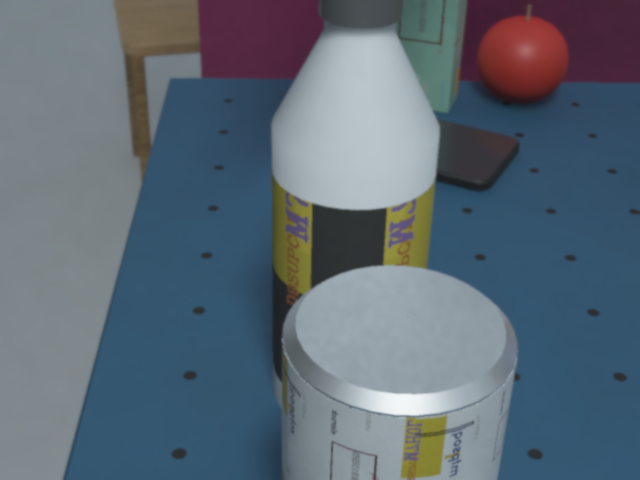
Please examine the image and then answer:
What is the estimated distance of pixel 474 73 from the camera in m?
1.11

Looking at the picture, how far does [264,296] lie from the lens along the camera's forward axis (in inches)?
20.11

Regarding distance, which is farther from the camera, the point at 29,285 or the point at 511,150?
the point at 29,285

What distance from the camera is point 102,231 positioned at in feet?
7.52

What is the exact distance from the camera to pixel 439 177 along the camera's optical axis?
61.2 centimetres

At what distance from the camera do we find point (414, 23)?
0.67m

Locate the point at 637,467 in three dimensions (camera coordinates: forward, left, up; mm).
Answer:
(414, -132, -95)

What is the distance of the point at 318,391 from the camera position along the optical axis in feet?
0.96

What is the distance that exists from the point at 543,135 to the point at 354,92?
0.35 metres

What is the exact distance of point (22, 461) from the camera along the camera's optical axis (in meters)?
1.68

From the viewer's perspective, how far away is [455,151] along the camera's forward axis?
63.3cm

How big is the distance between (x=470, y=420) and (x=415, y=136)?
0.379ft

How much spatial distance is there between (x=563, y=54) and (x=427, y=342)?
0.43m

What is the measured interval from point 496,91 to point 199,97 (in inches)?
8.30

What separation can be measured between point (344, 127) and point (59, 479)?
4.699 ft

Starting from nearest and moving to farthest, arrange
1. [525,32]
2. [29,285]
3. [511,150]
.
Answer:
1. [511,150]
2. [525,32]
3. [29,285]

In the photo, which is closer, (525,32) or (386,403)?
(386,403)

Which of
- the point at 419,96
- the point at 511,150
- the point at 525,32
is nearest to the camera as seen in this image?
the point at 419,96

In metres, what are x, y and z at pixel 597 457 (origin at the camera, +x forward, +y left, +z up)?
(0.419, -0.117, -0.092)

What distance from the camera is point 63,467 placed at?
5.477 feet

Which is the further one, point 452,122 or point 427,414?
point 452,122

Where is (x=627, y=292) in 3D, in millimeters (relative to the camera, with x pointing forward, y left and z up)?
(520, -161, -27)

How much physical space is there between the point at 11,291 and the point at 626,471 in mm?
1845
